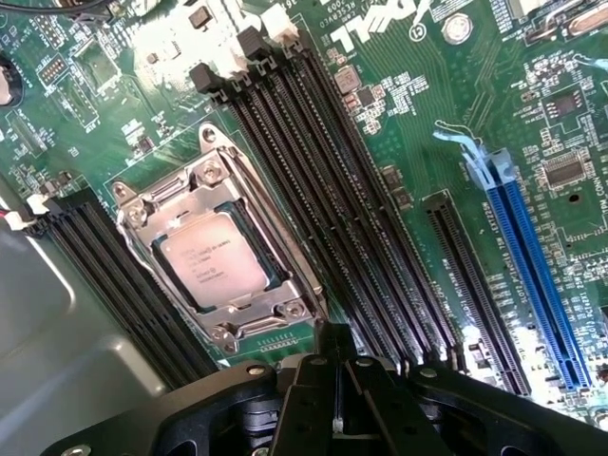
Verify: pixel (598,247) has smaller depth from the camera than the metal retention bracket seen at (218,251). yes
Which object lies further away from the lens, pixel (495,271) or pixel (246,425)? Ranking pixel (495,271) and pixel (246,425) by depth, the farther comes out as pixel (495,271).
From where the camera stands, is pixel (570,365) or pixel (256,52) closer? In this photo, of pixel (570,365) and pixel (256,52), the one closer to the camera is pixel (256,52).
